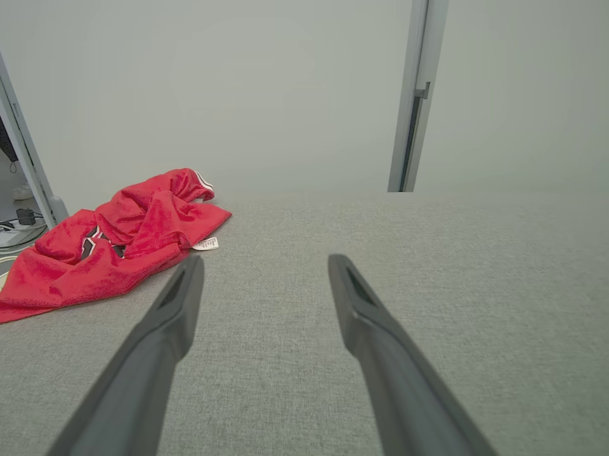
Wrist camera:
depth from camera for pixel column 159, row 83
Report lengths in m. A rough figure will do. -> approx. 0.73 m
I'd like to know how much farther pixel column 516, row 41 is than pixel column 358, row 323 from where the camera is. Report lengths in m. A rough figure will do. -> approx. 0.59 m
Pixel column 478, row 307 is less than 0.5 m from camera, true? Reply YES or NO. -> YES
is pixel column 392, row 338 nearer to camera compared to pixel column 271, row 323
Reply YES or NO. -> YES
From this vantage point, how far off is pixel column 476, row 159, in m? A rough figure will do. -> approx. 0.79 m
